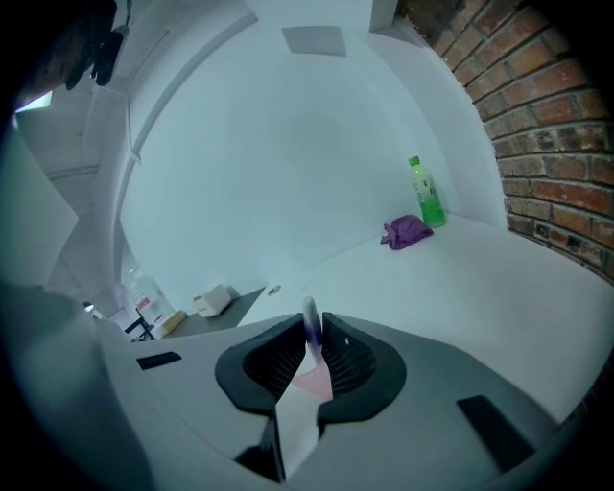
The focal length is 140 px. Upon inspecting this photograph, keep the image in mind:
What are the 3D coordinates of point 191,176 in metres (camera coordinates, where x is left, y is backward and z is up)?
(0.582, -0.539, 0.325)

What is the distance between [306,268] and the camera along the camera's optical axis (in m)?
0.573

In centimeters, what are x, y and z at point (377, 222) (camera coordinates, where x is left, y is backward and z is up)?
(-22.9, -47.9, 7.5)

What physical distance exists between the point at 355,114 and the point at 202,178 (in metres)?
0.675

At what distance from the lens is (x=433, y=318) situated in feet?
0.494

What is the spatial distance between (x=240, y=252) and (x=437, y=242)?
0.705 meters

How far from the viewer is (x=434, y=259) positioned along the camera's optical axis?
244 millimetres

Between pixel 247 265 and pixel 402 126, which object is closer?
pixel 402 126

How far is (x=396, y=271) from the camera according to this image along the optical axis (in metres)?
0.282

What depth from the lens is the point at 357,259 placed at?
0.428 meters

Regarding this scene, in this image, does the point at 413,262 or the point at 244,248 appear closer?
the point at 413,262

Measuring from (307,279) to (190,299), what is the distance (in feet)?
3.138

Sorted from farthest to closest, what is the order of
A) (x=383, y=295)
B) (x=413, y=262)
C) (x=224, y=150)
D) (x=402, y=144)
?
(x=224, y=150) → (x=402, y=144) → (x=413, y=262) → (x=383, y=295)

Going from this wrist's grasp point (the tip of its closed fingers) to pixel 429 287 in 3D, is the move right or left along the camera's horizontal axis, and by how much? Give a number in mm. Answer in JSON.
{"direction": "right", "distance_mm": 204}

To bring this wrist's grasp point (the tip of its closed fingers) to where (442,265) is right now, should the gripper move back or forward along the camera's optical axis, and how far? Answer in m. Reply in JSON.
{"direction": "forward", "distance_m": 0.110}

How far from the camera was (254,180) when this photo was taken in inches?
19.88

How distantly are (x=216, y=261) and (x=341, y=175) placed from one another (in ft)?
2.283

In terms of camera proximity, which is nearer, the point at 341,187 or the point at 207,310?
the point at 341,187

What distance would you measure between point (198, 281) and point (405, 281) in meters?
1.013

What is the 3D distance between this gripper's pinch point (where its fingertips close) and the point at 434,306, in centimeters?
19.8

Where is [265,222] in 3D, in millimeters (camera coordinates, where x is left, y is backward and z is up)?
(184, -548, 84)

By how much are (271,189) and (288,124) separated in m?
0.246

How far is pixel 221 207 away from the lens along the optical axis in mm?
561

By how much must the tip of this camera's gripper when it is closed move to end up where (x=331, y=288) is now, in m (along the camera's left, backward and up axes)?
(-0.057, -0.257, -0.061)

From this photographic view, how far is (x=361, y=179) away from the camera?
44.5 centimetres

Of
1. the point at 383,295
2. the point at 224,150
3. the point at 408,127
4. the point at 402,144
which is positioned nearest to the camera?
the point at 383,295

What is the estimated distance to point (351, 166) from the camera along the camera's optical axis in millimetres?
436
